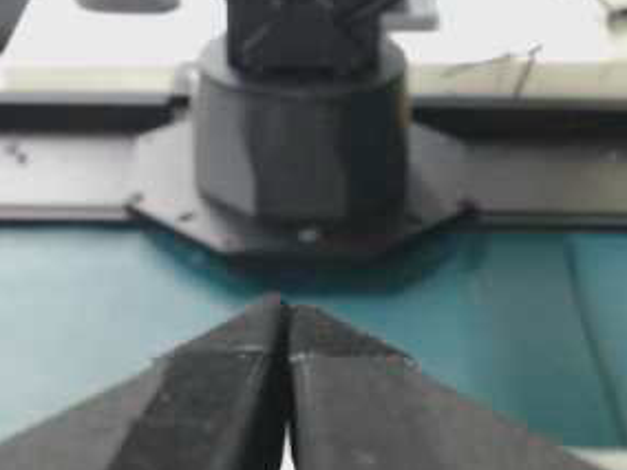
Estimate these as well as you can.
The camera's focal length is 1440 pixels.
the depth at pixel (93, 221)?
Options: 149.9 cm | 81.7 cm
81.7 cm
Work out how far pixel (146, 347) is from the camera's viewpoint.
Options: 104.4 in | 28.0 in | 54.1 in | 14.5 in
28.0 in
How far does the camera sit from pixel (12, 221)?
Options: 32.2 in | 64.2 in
32.2 in
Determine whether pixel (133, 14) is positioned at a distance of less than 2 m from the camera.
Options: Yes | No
Yes
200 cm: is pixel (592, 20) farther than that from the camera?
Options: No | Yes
No
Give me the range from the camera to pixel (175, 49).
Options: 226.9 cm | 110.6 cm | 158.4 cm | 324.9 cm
110.6 cm
